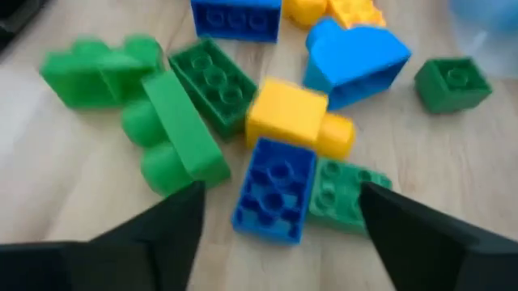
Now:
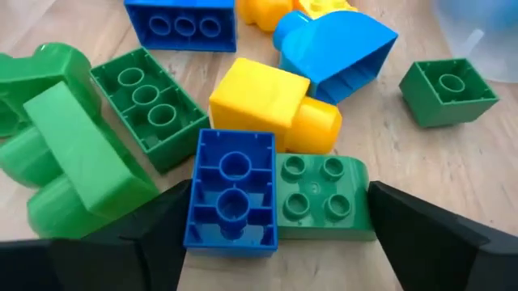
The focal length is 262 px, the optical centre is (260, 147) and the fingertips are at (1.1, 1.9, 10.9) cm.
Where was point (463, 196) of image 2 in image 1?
[461, 168]
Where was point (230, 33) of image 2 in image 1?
[274, 28]
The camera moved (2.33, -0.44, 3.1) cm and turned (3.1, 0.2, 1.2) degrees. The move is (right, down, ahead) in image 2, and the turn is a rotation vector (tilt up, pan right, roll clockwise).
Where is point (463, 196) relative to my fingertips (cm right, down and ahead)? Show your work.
In image 1: (461, 168)
Lens distortion: small
With the camera's turn undone = (461, 168) rotated by (-3.1, -0.2, -1.2) degrees = (461, 178)
Parallax in y = 178 − 196 = -18 px
Pixels from centre = 178 − 147 = 31 px
Depth = (focal length × move down − pixels from centre × move ahead) ÷ parallax = (262 × (-0.44) − 31 × 3.1) ÷ (-18) = (-115.28 − 96.1) ÷ (-18) = -211.38 ÷ (-18) = 11.7 cm
Right of the camera = (x − centre x) × depth ÷ focal length = (463 − 260) × 11.7 ÷ 262 = 9.1 cm
Down from the camera = (y − centre y) × depth ÷ focal length = (196 − 147) × 11.7 ÷ 262 = 2.2 cm
From the fingertips = (right, down, depth) − fingertips = (9.1, 2.2, 11.7) − (1.1, 1.9, 10.9) = (8.0, 0.3, 0.8) cm
Would closing now pinch that exact spot? no
